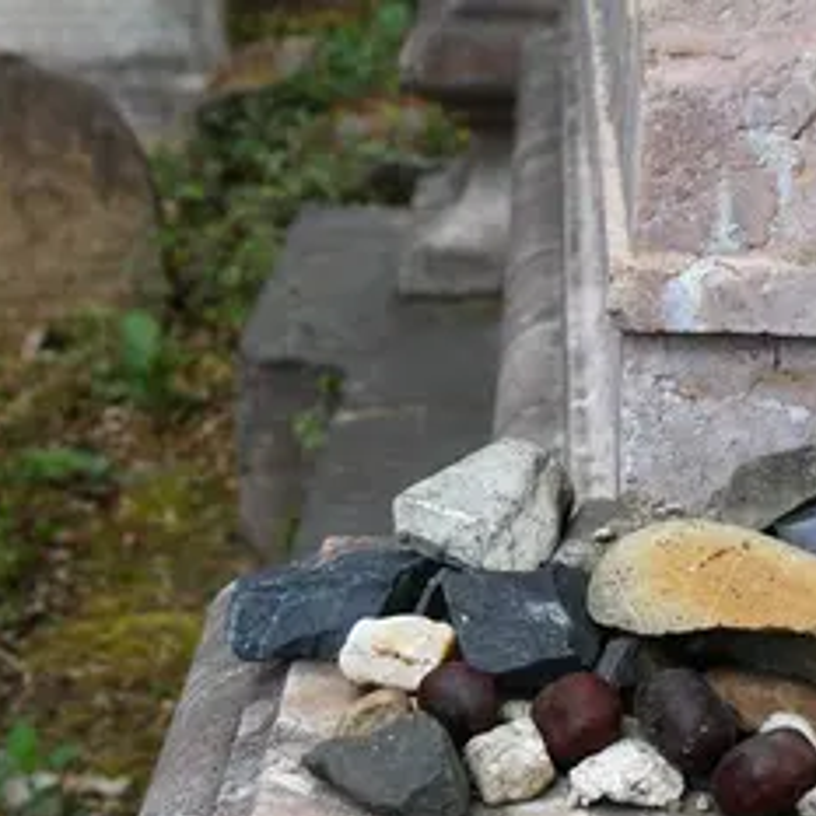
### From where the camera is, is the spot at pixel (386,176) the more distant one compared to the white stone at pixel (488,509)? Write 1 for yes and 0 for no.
1

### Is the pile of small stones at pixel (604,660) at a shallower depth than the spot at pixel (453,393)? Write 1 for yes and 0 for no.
1

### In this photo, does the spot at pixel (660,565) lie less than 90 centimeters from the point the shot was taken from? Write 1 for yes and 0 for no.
0

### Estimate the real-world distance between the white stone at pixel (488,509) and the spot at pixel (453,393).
Approximately 1737 millimeters

